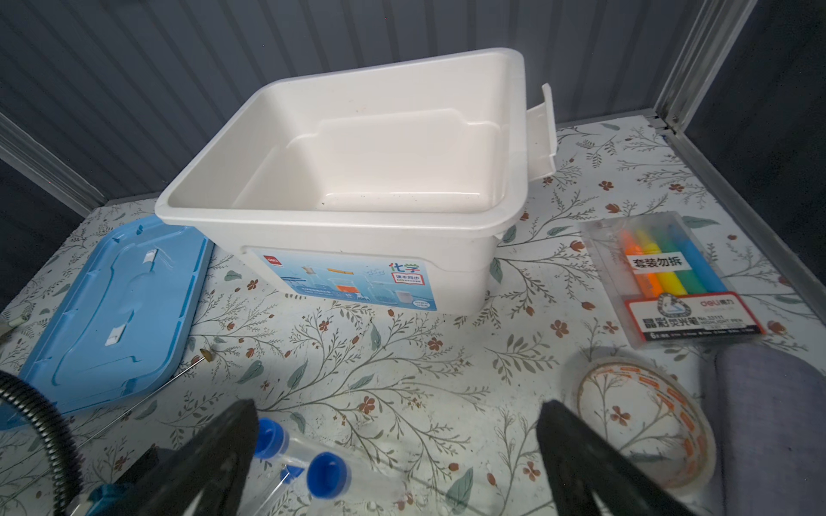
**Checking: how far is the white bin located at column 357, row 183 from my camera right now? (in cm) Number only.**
46.7

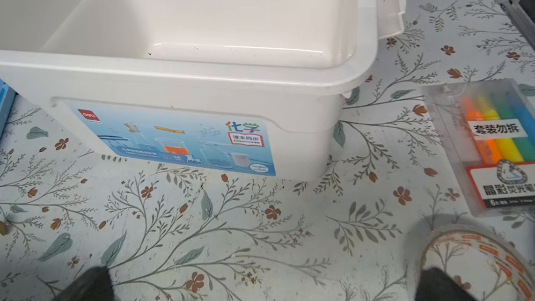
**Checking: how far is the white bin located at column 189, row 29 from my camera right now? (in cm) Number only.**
45.0

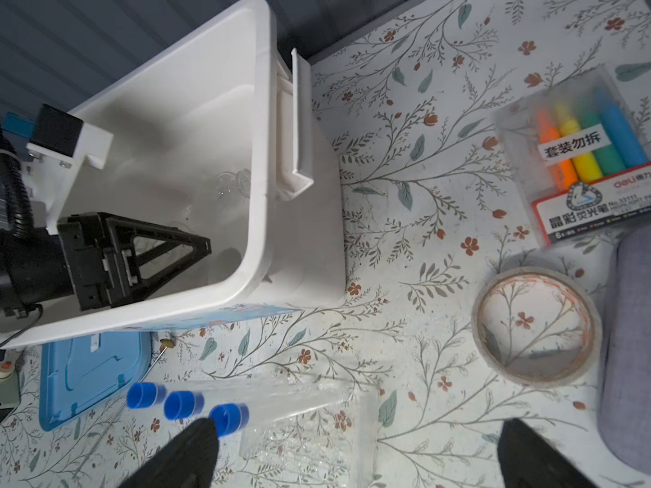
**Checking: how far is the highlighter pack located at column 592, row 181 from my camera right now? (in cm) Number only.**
25.4

